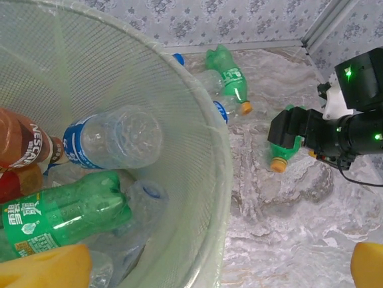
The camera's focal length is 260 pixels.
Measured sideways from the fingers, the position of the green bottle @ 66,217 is 5.5 in left.
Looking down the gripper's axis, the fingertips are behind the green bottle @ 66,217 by 4.8 in.
